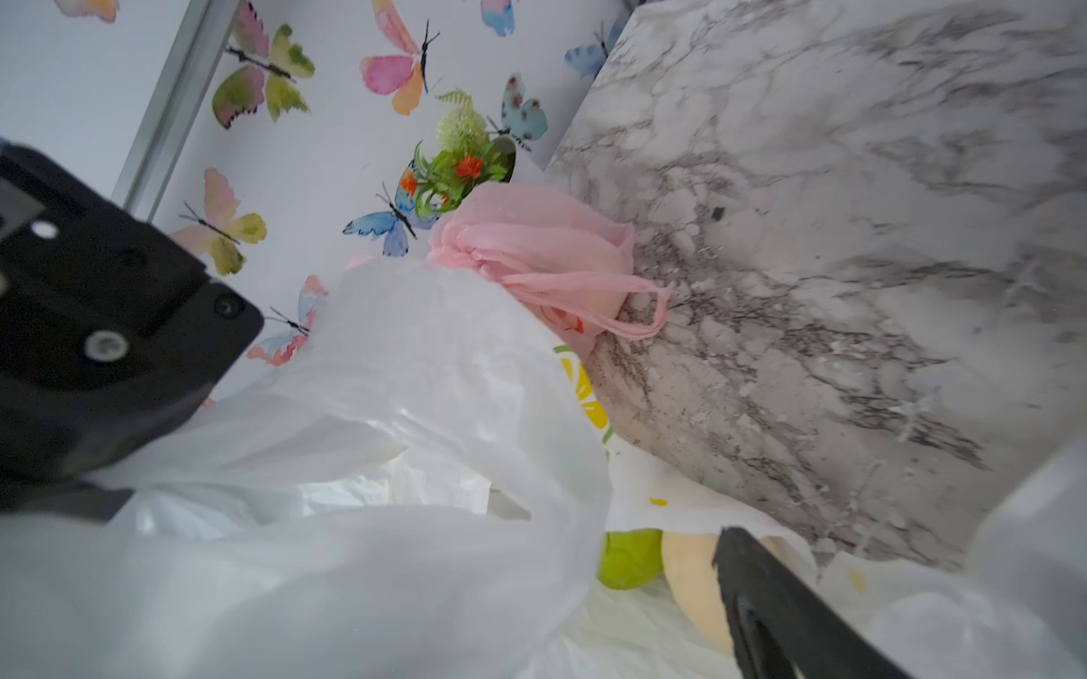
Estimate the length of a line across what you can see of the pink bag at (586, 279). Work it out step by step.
Real size: about 21.4 cm
Edge pixels: (464, 201), (661, 326)
Size in the image = sqrt((661 - 464)^2 + (326 - 201)^2) = 233 px
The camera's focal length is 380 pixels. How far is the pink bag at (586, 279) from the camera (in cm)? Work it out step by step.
Depth = focal length * real size / size in the image = 380 * 21.4 / 233 = 34.9 cm
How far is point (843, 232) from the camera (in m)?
0.284
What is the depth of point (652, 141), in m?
0.451
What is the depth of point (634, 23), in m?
0.545
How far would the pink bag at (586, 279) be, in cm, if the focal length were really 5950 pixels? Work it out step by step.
Depth = focal length * real size / size in the image = 5950 * 21.4 / 233 = 546.5 cm
